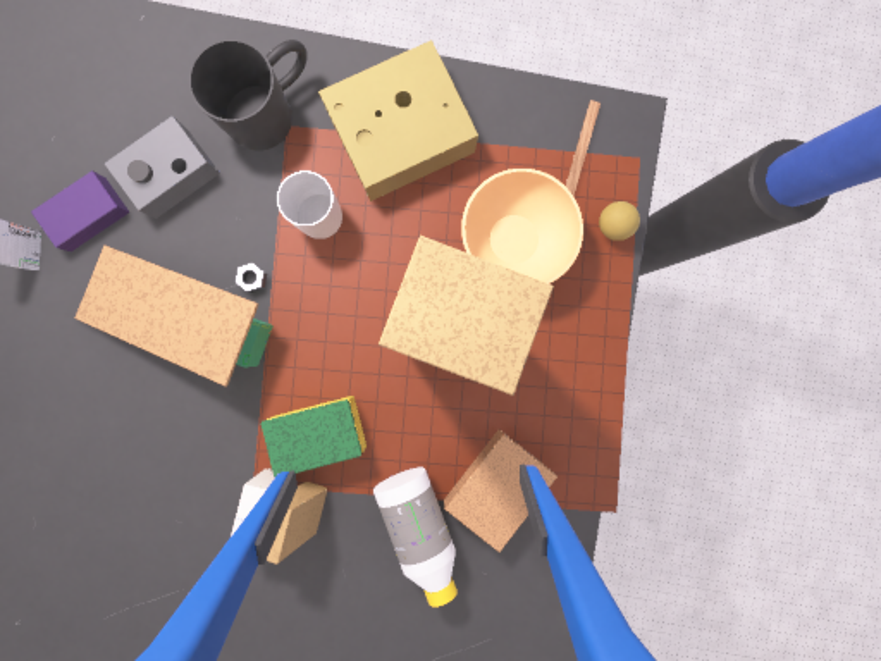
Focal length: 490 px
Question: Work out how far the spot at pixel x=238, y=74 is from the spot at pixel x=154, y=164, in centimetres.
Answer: 12

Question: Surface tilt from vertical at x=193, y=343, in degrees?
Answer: 73

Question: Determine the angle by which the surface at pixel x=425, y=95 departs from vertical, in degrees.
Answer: 90

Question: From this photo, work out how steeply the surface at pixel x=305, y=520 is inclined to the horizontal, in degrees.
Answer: 79

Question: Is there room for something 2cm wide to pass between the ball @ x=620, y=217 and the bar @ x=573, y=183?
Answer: yep

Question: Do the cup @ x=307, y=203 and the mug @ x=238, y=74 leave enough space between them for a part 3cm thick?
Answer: yep

